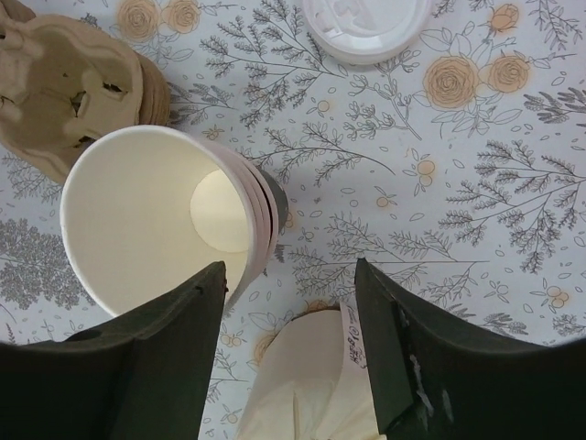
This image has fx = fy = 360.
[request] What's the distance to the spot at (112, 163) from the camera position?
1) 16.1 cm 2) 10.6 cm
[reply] 1) 16.1 cm
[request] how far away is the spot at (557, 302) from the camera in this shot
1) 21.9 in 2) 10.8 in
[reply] 2) 10.8 in
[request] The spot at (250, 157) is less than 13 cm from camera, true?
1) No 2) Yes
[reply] 1) No
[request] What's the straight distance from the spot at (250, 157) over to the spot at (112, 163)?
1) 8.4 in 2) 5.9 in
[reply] 2) 5.9 in
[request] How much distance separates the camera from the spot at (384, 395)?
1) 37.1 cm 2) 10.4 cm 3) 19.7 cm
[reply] 2) 10.4 cm
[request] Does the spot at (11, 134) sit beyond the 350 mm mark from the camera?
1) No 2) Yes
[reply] 1) No
